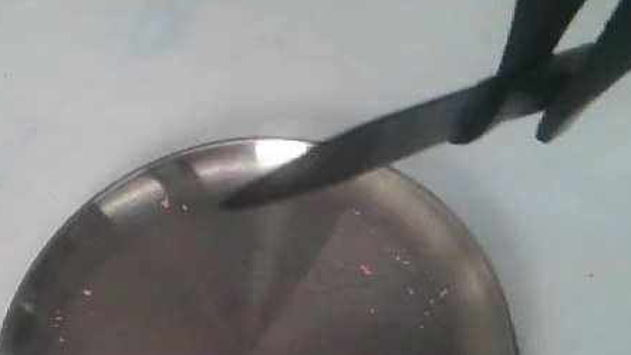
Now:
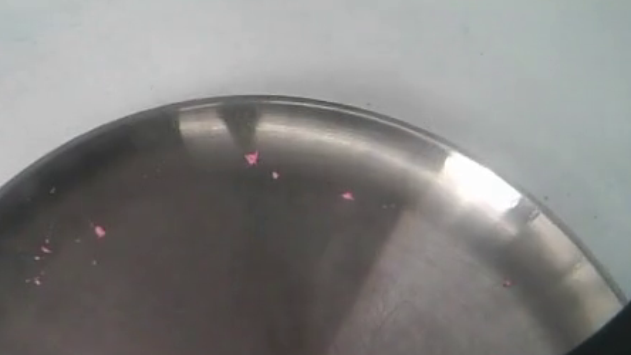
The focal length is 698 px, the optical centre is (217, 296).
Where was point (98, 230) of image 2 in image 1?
[87, 292]
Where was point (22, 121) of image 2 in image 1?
[14, 243]
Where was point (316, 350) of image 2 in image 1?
[248, 308]
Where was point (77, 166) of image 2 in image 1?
[57, 258]
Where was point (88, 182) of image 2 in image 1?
[68, 264]
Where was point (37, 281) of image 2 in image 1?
[62, 339]
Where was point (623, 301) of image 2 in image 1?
[431, 194]
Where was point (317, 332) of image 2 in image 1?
[246, 297]
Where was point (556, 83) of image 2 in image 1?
[355, 58]
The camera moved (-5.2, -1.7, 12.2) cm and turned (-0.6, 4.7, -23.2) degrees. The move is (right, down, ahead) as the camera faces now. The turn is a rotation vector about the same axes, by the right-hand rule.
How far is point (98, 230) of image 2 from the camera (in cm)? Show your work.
In image 1: (87, 292)
Lens distortion: small
Without the rotation = (87, 292) rotated by (0.6, -4.7, 23.2) degrees = (42, 221)
Shift in x = 42 - 98 = -56 px
Pixels from centre = 42 - 217 = -175 px
Depth = (focal length * move right - pixels from centre * move ahead) / shift = (698 * (-5.2) - (-175) * 12.2) / (-56) = (-3629.6 - (-2135)) / (-56) = -1494.6 / (-56) = 26.7 cm
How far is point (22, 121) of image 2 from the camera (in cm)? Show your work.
In image 1: (14, 243)
Lens distortion: small
Without the rotation = (14, 243) rotated by (0.6, -4.7, 23.2) degrees = (-8, 145)
Shift in x = -8 - 22 = -30 px
Pixels from centre = -8 - 217 = -225 px
Depth = (focal length * move right - pixels from centre * move ahead) / shift = (698 * (-5.2) - (-225) * 12.2) / (-30) = (-3629.6 - (-2745)) / (-30) = -884.6 / (-30) = 29.5 cm
